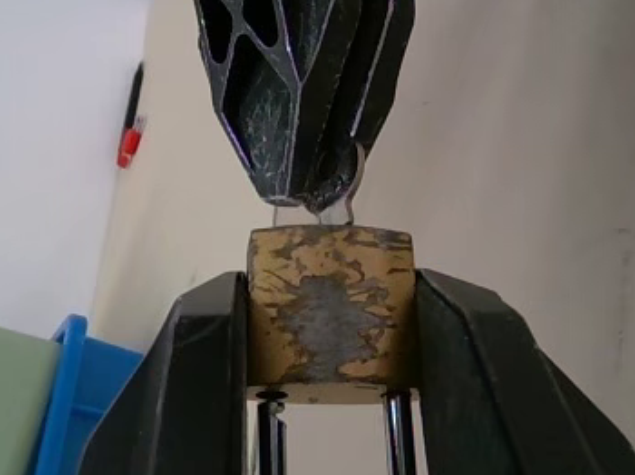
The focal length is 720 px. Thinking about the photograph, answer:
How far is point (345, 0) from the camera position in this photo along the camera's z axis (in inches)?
3.69

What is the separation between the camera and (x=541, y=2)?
0.734 ft

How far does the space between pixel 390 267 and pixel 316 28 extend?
0.108 feet

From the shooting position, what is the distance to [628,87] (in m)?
0.18

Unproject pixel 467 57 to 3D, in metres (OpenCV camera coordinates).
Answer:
(0.050, -0.062, 0.250)

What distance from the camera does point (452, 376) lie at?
8.0cm

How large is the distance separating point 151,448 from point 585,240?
0.472 feet

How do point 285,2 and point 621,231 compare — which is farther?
point 621,231

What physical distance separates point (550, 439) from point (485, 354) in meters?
0.01

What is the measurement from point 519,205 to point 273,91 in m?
0.12

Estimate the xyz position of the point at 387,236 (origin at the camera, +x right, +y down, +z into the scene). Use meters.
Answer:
(0.009, 0.000, 0.097)

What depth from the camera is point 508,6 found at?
23.8cm

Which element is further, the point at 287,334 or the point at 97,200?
the point at 97,200

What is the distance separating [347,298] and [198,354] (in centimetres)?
2.6

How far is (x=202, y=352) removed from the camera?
2.93 inches

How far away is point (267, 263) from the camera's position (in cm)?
9.5

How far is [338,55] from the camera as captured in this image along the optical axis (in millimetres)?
97

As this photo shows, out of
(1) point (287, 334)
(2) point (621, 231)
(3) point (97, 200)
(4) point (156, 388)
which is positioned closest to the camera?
(4) point (156, 388)

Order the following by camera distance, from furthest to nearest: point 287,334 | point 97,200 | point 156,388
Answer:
point 97,200
point 287,334
point 156,388

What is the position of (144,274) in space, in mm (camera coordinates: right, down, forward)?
(-136, 29, 553)

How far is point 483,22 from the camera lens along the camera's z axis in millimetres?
248

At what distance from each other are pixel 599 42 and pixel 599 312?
7.5cm

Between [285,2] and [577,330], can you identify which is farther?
[577,330]
